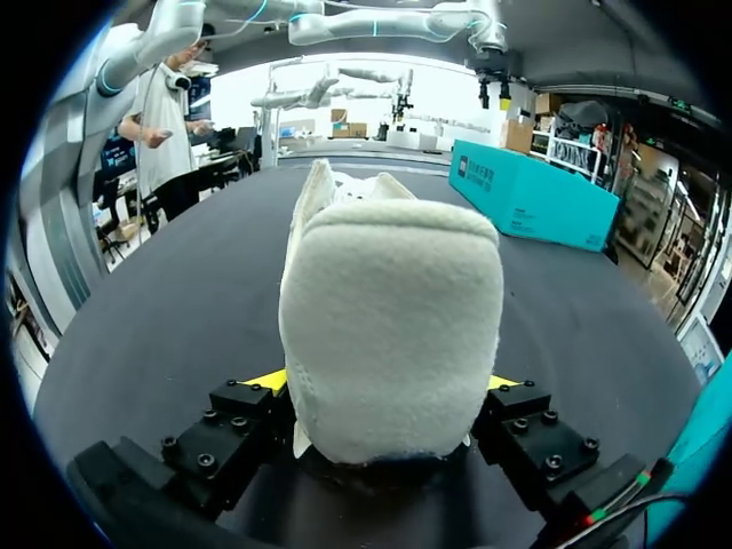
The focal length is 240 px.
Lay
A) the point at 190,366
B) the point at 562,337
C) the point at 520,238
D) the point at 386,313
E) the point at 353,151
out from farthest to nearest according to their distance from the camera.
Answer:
the point at 353,151, the point at 520,238, the point at 562,337, the point at 190,366, the point at 386,313

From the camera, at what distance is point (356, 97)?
6.047ft

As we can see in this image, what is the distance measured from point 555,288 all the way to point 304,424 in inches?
12.01

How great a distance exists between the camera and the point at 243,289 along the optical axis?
0.205 metres

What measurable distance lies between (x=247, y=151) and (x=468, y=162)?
2140mm

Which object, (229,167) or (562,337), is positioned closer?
(562,337)

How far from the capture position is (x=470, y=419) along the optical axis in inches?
2.47

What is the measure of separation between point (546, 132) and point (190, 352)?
4750mm

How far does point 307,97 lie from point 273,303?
5.693 ft

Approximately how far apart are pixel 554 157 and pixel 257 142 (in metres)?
4.077

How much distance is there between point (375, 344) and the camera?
58 millimetres

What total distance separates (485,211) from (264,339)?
0.433 meters

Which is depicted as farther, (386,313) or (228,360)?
(228,360)

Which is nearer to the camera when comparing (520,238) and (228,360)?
(228,360)

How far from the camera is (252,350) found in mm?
153

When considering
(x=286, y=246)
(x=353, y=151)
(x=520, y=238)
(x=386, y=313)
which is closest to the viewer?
(x=386, y=313)

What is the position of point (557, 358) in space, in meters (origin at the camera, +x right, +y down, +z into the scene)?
(0.152, 0.067, 0.160)

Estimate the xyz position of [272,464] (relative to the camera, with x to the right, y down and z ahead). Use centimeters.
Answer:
(-5.8, 9.8, 9.1)

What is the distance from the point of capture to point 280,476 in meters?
0.086

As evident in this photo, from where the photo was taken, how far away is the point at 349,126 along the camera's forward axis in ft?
11.717

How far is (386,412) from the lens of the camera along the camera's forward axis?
0.059 meters

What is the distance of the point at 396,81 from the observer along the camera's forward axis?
117.9cm

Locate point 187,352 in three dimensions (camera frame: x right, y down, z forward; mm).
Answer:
(-154, 56, 138)
